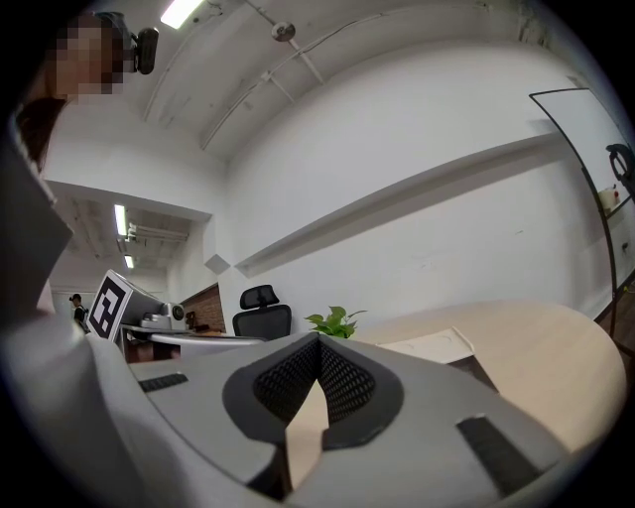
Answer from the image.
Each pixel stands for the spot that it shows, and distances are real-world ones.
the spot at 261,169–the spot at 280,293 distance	50.1 in.
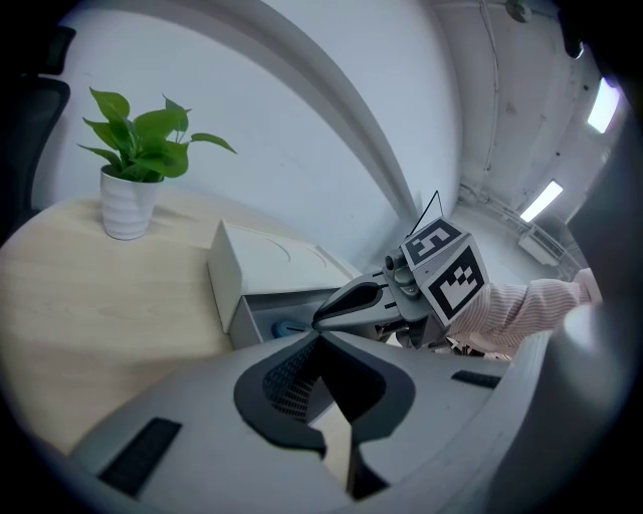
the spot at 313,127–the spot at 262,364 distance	35.5 in.
